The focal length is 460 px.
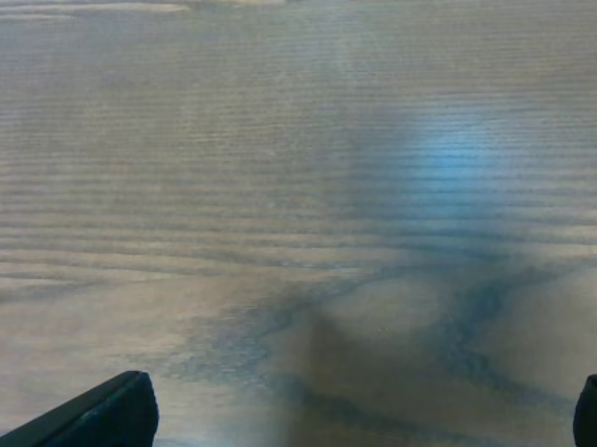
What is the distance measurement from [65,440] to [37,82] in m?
0.28

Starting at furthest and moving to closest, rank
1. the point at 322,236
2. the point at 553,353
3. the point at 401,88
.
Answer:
the point at 401,88 > the point at 322,236 > the point at 553,353

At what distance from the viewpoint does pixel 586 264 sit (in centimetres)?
19.0

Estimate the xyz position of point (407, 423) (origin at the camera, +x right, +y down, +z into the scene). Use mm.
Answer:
(44, 80, 177)

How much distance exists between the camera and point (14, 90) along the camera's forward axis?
298mm

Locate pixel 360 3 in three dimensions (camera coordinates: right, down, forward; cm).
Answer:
(3.9, -13.7, 28.5)

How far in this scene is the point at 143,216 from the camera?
0.24 m

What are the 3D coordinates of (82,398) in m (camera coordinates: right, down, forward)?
(-0.037, 0.030, 0.084)

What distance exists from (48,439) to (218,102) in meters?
0.22

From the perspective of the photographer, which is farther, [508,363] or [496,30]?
[496,30]

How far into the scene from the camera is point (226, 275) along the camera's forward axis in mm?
220

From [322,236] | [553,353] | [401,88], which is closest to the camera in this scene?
[553,353]

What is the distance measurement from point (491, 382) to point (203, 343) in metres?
0.12

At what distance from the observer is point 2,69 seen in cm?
30.8

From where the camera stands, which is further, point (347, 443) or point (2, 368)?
point (2, 368)

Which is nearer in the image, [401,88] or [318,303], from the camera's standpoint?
[318,303]

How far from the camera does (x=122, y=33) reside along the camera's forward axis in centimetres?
30.6

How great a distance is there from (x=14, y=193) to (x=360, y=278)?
19.0 cm

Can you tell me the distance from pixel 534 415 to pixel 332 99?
0.18 metres

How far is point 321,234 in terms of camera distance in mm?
220

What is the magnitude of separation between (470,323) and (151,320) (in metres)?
0.14

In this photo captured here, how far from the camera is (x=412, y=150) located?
0.760 feet

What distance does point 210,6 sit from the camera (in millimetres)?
304
